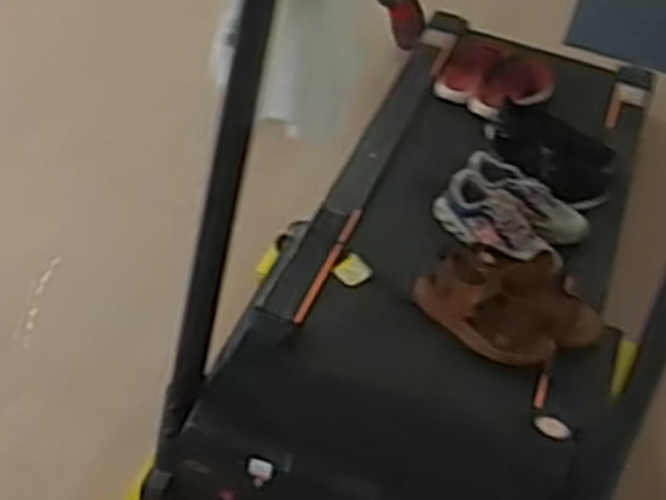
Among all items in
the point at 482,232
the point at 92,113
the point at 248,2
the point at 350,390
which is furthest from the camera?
the point at 92,113

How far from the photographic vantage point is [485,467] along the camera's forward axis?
4.995 ft

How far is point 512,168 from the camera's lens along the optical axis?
205.9 cm

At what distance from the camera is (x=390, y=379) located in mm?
1694

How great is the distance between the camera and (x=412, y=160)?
2.13 m

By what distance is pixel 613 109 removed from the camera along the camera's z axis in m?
2.46

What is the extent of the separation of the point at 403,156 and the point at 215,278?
0.75 meters

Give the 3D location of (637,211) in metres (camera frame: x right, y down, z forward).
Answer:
(0.775, -0.099, 2.467)

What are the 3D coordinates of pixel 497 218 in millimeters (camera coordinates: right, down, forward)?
(329, -64, 1950)

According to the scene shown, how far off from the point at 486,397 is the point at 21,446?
2.695 ft

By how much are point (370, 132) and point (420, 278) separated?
0.55 metres

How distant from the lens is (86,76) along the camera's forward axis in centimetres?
256.5

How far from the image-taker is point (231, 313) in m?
2.10

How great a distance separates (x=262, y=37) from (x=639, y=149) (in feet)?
4.52

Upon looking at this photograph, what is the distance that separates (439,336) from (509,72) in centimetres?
88.0

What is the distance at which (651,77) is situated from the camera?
251.1 centimetres

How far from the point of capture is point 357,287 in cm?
186.2

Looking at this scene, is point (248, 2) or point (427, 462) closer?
point (248, 2)

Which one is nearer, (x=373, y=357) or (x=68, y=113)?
(x=373, y=357)

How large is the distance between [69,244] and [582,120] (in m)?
1.28

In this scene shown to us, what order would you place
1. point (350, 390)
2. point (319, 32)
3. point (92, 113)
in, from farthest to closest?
point (92, 113) → point (350, 390) → point (319, 32)

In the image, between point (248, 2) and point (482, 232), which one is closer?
point (248, 2)

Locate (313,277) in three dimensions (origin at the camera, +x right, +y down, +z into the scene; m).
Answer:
(-0.036, 0.050, 1.868)
